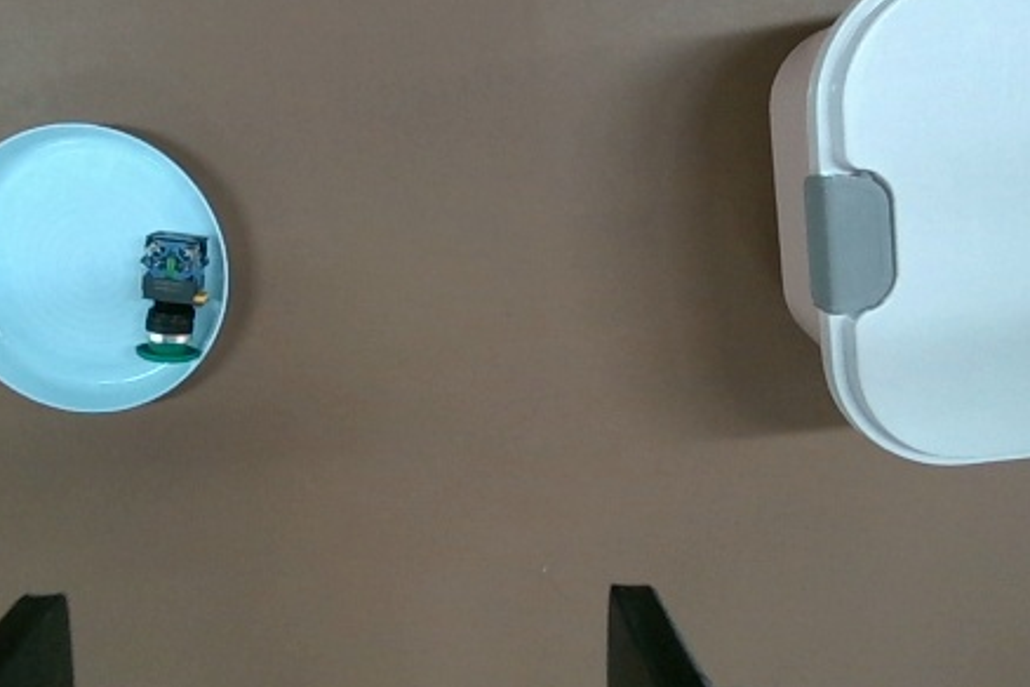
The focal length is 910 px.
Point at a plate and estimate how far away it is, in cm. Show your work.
Pixel: (48, 222)
Edges: (82, 125), (82, 410)
Size in pixels = 410 − 125 = 285 px
True size ≈ 18.2 cm
Distance from the camera = focal length × true size / size in pixels = 910 × 18.2 / 285 = 58.1 cm
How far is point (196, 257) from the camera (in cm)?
56.0
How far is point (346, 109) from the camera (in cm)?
56.1
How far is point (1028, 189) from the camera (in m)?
0.405
